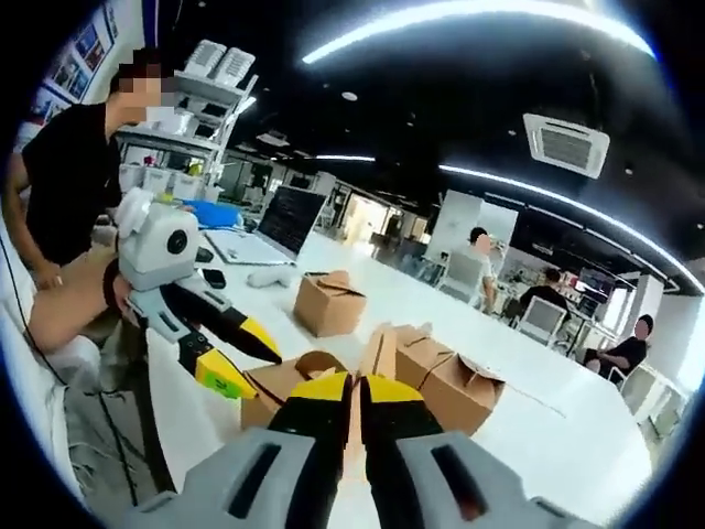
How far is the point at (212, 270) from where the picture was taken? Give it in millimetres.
472
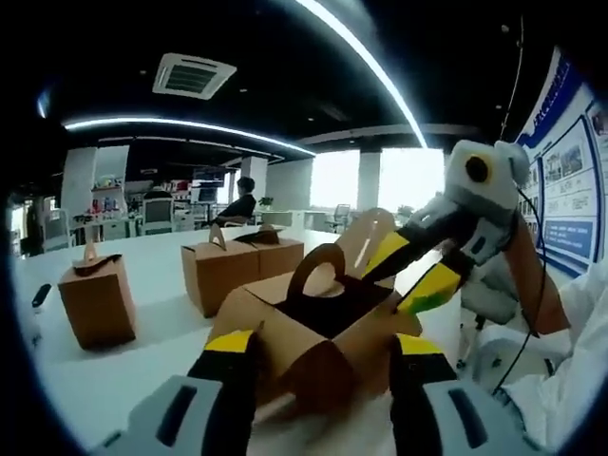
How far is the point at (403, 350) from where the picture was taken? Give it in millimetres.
87
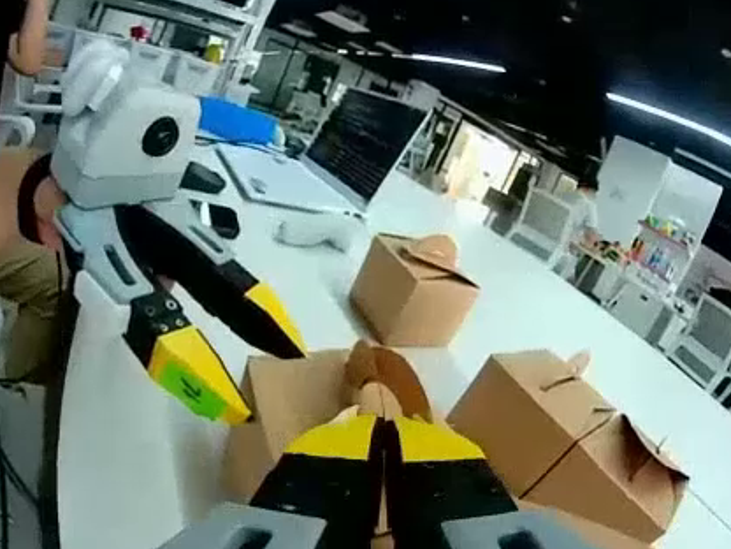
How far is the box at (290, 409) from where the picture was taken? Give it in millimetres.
148
